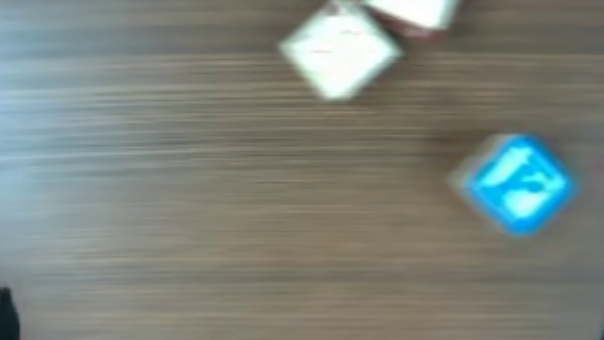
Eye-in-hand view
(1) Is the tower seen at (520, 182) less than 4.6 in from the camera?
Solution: No.
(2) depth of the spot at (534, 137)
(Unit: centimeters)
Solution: About 28 cm.
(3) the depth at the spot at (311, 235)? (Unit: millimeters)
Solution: About 282 mm.
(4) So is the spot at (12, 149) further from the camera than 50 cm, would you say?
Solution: No.
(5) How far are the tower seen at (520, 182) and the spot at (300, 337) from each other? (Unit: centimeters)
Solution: About 12 cm.
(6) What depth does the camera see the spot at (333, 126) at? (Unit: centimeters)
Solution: About 28 cm.
